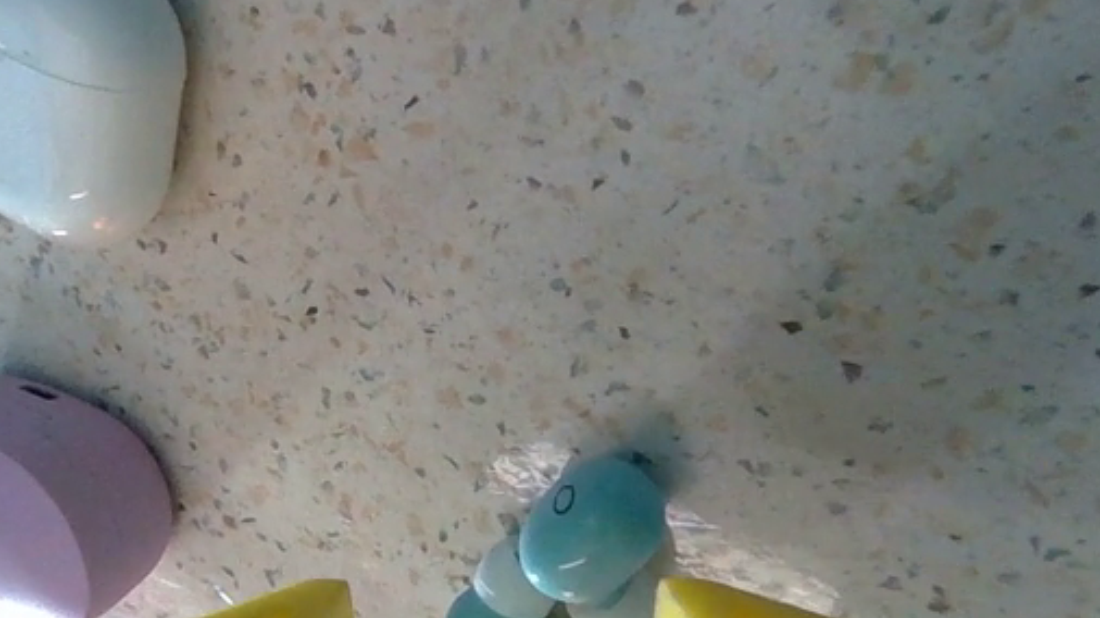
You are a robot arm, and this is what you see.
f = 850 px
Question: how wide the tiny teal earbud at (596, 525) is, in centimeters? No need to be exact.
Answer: 2 centimeters

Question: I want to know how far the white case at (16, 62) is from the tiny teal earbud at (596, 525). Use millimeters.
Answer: 98 millimeters

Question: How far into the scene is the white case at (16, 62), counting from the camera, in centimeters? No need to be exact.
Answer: 11 centimeters

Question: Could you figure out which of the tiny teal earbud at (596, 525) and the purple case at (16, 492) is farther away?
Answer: the purple case

